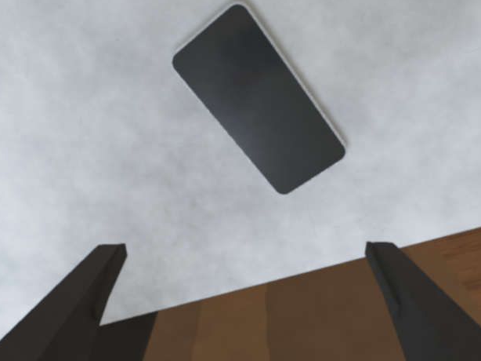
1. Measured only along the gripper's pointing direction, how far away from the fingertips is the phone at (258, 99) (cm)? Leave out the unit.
19.2
